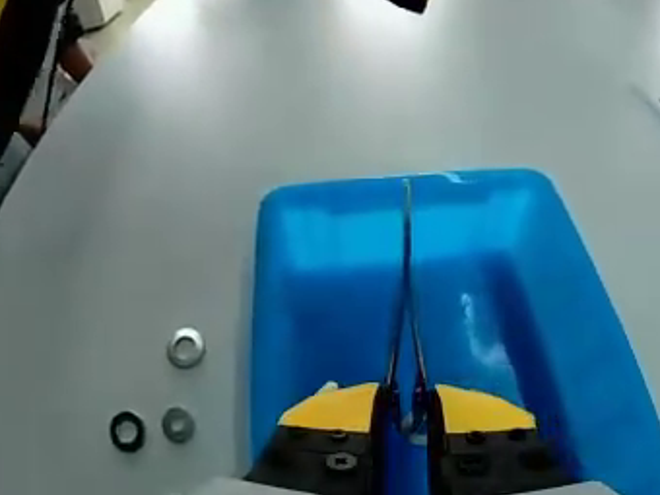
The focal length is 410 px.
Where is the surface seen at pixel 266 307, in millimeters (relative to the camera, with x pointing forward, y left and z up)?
(134, 21, -20)

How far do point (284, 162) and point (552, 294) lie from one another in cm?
17.5

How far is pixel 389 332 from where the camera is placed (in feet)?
0.579

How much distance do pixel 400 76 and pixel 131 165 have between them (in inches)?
8.70

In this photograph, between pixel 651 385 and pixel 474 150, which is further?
pixel 474 150

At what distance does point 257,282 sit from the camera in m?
0.139

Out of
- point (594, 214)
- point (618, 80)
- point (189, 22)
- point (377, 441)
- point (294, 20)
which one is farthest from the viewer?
point (189, 22)

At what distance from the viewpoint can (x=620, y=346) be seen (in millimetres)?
109

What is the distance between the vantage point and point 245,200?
0.236 m

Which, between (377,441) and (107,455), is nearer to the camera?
(377,441)

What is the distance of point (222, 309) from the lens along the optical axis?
0.634 feet

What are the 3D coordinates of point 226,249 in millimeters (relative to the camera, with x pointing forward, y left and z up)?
(215, 56, -2)

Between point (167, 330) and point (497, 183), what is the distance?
16.8 centimetres

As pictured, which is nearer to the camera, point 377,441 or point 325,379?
point 377,441

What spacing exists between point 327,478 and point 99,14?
11.625 ft

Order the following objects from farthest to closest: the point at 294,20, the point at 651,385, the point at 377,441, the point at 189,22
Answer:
the point at 189,22, the point at 294,20, the point at 651,385, the point at 377,441

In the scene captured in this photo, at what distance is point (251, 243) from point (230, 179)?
5.5 centimetres

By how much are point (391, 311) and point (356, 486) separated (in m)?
0.120

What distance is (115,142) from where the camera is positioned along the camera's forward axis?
287 millimetres

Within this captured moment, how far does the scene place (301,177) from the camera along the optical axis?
0.243 m

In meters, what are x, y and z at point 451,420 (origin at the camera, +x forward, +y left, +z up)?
(0.086, -0.026, -0.041)

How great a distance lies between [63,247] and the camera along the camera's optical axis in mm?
226

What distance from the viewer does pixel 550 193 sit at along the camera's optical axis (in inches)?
5.92
